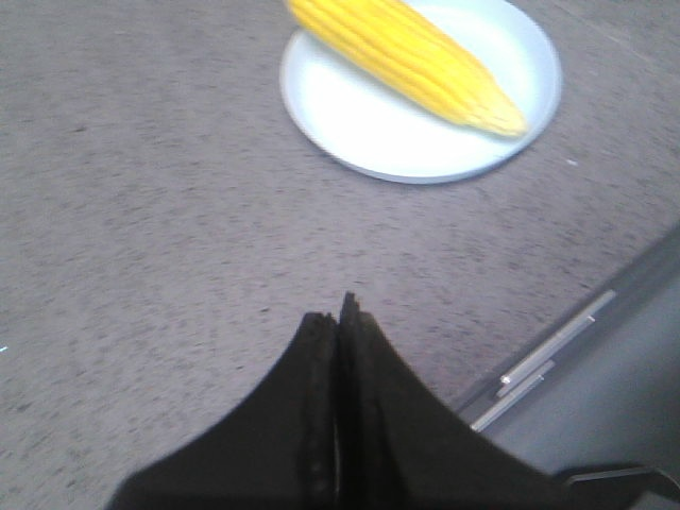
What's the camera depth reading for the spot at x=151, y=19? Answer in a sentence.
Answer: The distance between the camera and the spot at x=151, y=19 comes out to 43.7cm.
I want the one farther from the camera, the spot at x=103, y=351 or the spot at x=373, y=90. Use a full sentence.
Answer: Of the pair the spot at x=103, y=351 and the spot at x=373, y=90, the one farther out is the spot at x=373, y=90.
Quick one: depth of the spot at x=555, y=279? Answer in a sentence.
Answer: The distance between the camera and the spot at x=555, y=279 comes out to 29.2cm.
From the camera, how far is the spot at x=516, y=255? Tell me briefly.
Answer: The depth of the spot at x=516, y=255 is 30.1cm.
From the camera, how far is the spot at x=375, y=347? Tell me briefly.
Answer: Measured from the camera, the spot at x=375, y=347 is 10.0cm away.
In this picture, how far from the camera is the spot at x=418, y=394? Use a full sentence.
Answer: The picture puts the spot at x=418, y=394 at a depth of 8.3cm.
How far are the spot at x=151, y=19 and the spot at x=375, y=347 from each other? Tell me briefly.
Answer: The spot at x=151, y=19 and the spot at x=375, y=347 are 42.4cm apart.
